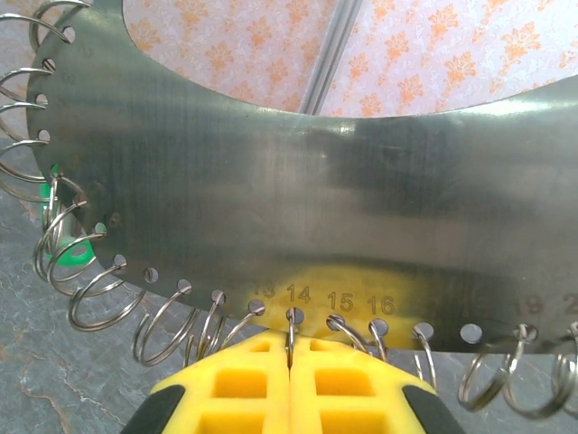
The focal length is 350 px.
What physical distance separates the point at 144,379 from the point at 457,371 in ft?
1.029

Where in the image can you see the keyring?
(291,336)

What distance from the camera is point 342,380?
0.235 ft

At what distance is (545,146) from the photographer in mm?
70

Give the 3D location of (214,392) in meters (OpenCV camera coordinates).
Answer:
(-0.015, 0.034, 0.066)

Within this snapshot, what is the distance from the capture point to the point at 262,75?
0.739m

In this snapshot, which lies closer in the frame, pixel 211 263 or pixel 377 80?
pixel 211 263

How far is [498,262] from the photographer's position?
74 millimetres

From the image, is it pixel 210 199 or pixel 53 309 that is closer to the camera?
pixel 210 199

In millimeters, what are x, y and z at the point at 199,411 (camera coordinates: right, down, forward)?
(-15, 32, 57)

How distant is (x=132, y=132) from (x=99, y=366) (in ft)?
0.767

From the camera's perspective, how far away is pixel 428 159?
7.4 cm

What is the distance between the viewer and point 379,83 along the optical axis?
0.731 metres

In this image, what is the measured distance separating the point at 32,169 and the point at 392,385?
0.504 meters

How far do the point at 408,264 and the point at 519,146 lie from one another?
33mm

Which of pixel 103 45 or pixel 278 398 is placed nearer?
pixel 278 398

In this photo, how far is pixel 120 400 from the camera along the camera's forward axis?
24.0 centimetres

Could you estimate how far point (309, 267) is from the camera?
3.27 inches
